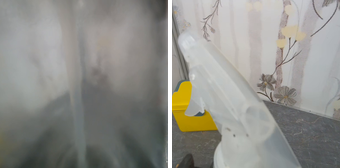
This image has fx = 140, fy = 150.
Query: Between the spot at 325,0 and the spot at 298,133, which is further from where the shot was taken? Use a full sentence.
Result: Of the spot at 298,133 and the spot at 325,0, the one farther from the camera is the spot at 298,133.
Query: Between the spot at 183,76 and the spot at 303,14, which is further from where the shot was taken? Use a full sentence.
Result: Of the spot at 303,14 and the spot at 183,76, the one farther from the camera is the spot at 183,76.
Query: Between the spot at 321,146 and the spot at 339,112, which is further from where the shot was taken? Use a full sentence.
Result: Of the spot at 339,112 and the spot at 321,146, the one farther from the camera is the spot at 339,112.
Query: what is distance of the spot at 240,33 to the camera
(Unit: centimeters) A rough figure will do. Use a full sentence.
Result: The spot at 240,33 sits 64 cm from the camera.
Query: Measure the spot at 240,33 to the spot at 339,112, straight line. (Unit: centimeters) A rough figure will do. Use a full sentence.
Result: The distance from the spot at 240,33 to the spot at 339,112 is 52 cm.
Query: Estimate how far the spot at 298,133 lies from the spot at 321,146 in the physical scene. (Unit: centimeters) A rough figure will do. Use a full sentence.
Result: The 3D distance between the spot at 321,146 and the spot at 298,133 comes to 8 cm.
